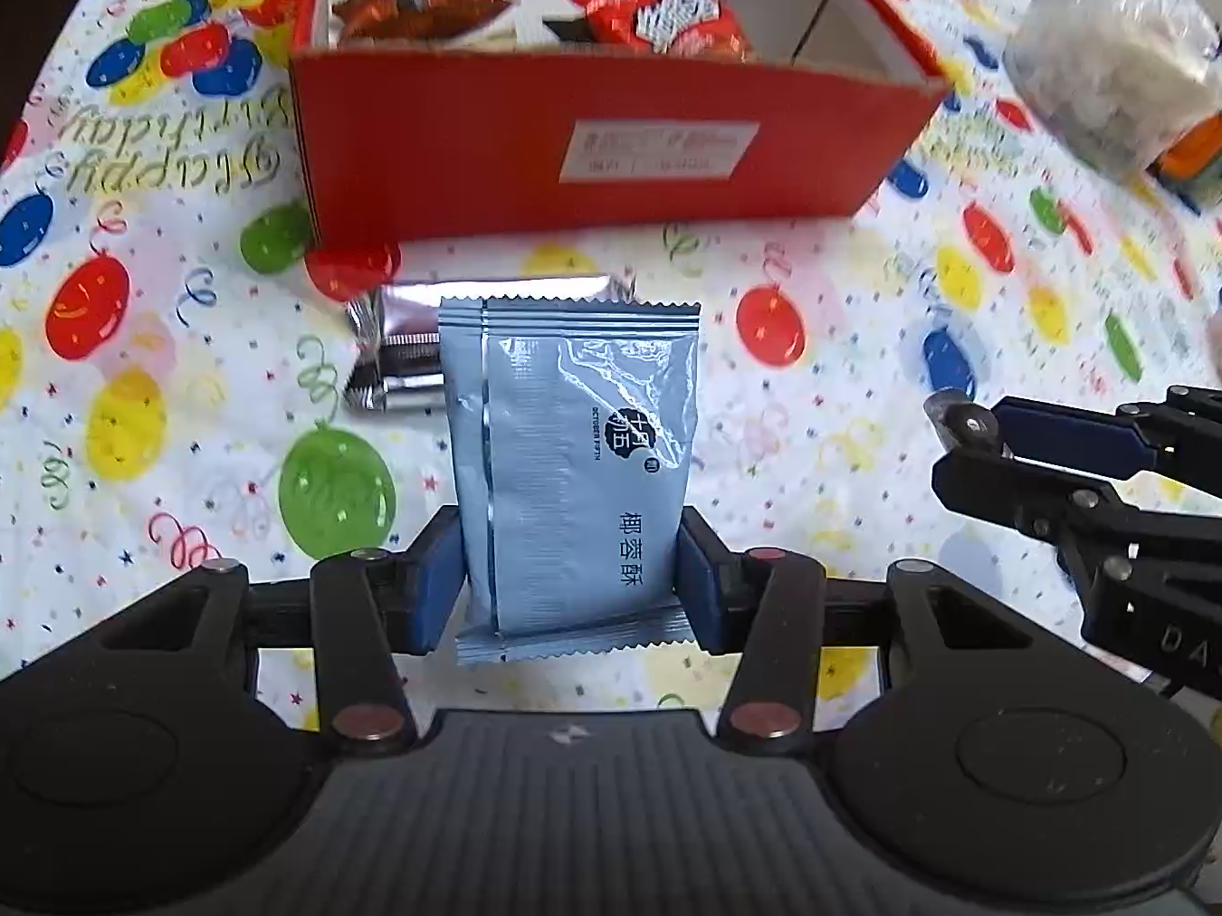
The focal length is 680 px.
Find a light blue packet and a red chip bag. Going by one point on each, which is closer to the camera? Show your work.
Light blue packet: pixel (572, 399), depth ≈ 14.4 cm
Red chip bag: pixel (667, 12), depth ≈ 31.8 cm
Depths: 14.4 < 31.8
Closer to the camera: light blue packet
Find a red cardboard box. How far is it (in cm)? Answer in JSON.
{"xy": [421, 142], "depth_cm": 23.2}
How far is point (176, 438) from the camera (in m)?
0.23
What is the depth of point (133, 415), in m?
0.23
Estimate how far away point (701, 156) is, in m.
0.27
